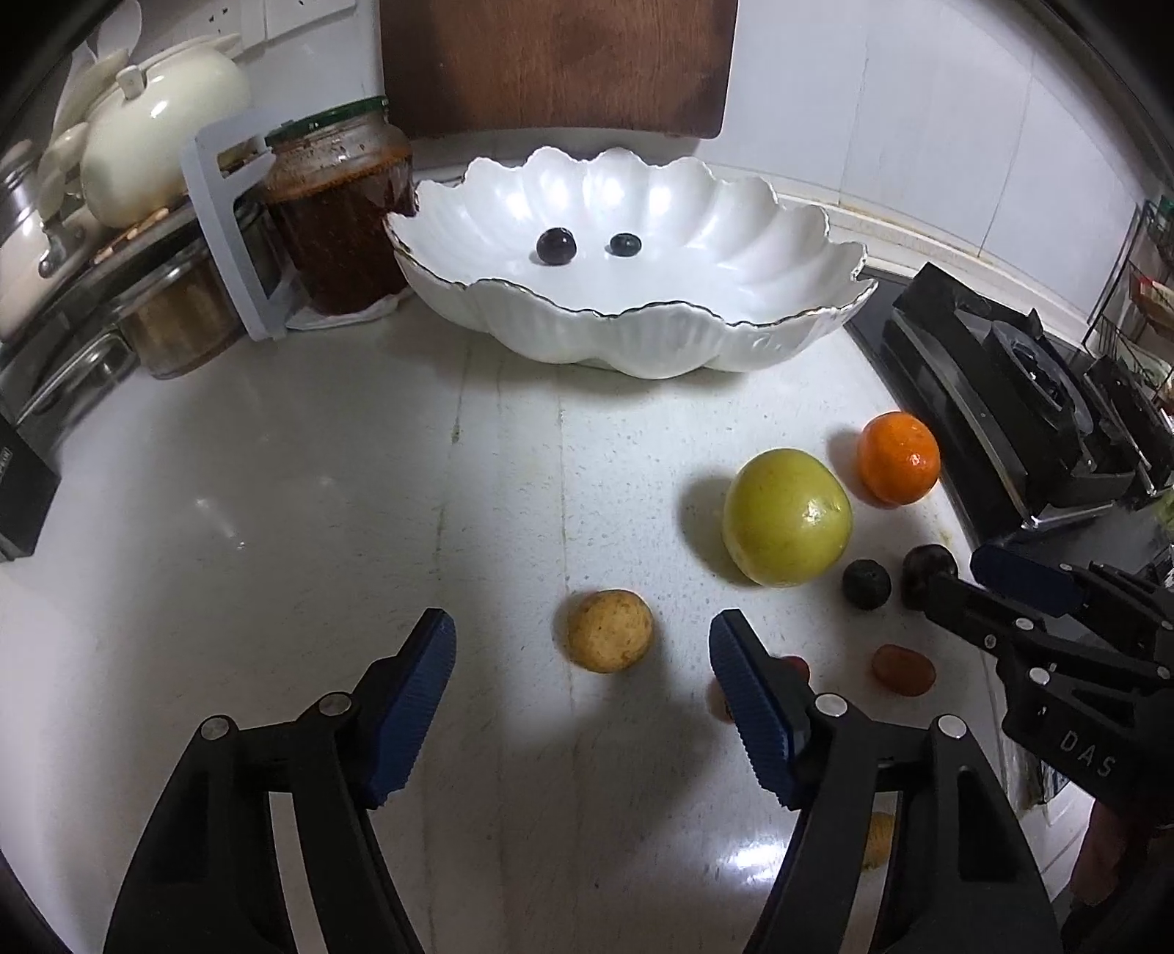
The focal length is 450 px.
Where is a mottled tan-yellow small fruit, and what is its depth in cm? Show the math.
Position in the image: (608, 630)
Endpoints: (564, 632), (654, 629)
Apparent span = √((654 - 564)² + (632 - 629)²) = 90 px
True span ≈ 2.8 cm
Distance = focal length · true span / apparent span = 450 · 2.8 / 90 = 14.0 cm
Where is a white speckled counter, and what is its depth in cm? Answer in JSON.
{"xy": [293, 514], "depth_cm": 17.5}
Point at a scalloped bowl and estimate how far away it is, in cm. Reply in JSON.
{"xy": [660, 344], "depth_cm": 15.9}
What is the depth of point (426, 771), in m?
0.12
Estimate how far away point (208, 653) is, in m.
0.14
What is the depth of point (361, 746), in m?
0.06
